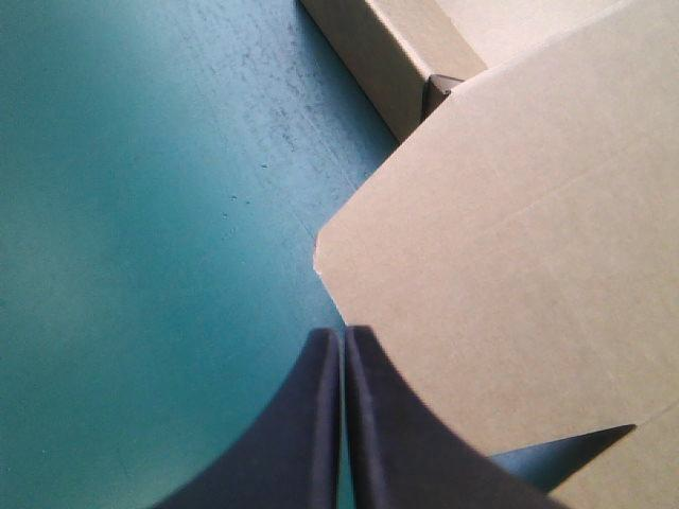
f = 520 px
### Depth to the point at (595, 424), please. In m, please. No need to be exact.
0.23

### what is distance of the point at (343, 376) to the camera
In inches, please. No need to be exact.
4

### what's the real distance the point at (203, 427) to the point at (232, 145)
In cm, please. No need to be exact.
19

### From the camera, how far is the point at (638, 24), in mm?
256

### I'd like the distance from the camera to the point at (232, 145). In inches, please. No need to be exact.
15

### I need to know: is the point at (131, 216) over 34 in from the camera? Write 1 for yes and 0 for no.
0

